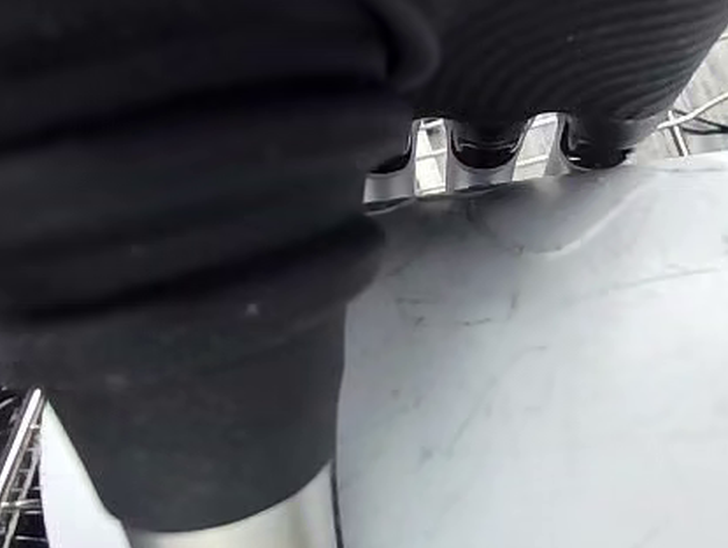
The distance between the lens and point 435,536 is 8.0cm.
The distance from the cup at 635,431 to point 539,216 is 4.1cm.
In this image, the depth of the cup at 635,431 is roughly 8.1cm.
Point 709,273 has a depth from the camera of 9.1cm.
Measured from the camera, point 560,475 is 8.0cm away.
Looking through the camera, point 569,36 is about 7.5cm away.
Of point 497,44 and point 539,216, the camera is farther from point 539,216.
